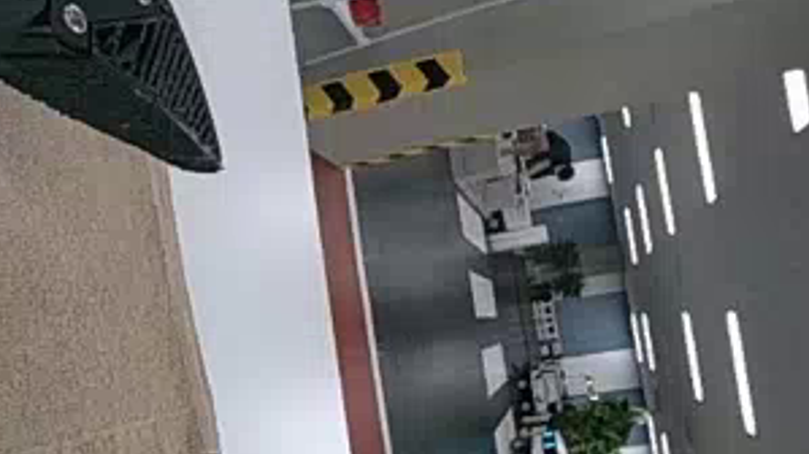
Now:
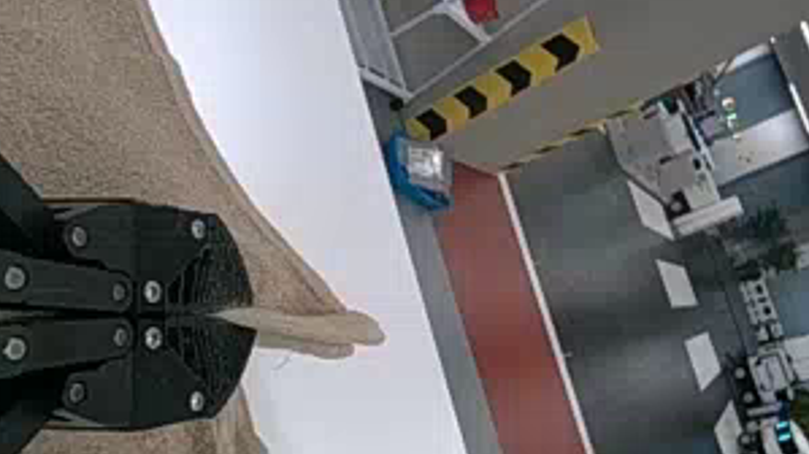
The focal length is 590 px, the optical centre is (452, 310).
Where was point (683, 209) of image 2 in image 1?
[499, 227]
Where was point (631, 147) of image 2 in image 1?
[465, 161]
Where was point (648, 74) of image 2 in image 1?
[502, 113]
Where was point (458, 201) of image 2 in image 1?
hidden
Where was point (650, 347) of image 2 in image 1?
[452, 350]
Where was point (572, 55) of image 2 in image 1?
[441, 81]
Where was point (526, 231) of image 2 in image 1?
[361, 226]
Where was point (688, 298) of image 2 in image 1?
[490, 310]
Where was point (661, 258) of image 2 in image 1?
[473, 269]
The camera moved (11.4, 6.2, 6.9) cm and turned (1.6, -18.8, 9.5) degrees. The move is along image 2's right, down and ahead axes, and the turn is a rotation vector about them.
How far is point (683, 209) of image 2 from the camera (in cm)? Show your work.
Match in image 1: (499, 227)
Lens distortion: small
Without the rotation = (499, 227) rotated by (-1.6, 18.8, -9.5) degrees = (690, 214)
Parallax in x = 690 − 683 = 7 px, too small to triangulate
Depth ≈ 866.0 cm
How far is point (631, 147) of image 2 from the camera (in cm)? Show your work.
Match in image 1: (465, 161)
Lens distortion: small
Without the rotation = (465, 161) rotated by (-1.6, 18.8, -9.5) degrees = (640, 154)
Parallax in x = 640 − 631 = 9 px, too small to triangulate
Depth ≈ 652.1 cm
